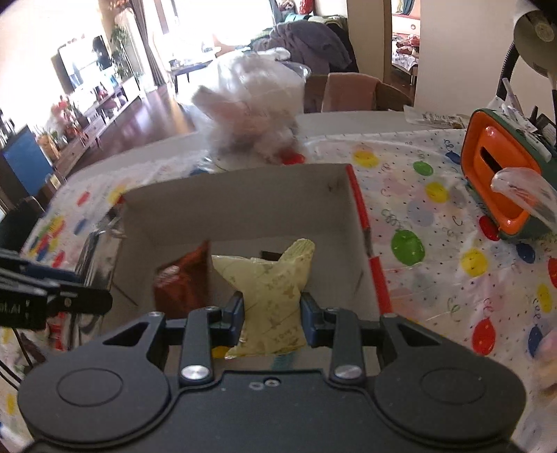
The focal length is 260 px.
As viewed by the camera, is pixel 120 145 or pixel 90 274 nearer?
pixel 90 274

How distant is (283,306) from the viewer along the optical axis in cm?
13.4

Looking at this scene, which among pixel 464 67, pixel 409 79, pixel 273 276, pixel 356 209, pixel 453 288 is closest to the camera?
pixel 273 276

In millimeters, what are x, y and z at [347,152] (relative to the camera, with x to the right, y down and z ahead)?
(133, -154, 440)

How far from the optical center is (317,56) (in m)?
1.420

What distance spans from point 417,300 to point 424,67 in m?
1.032

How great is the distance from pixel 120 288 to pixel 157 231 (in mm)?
100

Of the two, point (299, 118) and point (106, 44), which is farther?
point (106, 44)

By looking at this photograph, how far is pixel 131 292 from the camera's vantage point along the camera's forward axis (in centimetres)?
28.8

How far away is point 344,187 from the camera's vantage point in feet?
0.879

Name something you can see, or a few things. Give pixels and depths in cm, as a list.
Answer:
- pale yellow snack bag [270, 296]: 13.5 cm
- red-brown packet [183, 282]: 24.1 cm

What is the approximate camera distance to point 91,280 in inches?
5.51

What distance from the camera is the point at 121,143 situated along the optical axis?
2.640 metres

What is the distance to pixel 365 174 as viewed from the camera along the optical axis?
39.6cm

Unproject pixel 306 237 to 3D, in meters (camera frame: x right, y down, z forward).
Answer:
(0.042, 0.000, 0.329)

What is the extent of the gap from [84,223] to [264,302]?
1.624ft

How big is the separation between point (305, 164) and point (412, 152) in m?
0.294

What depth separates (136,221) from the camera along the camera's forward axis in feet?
1.033
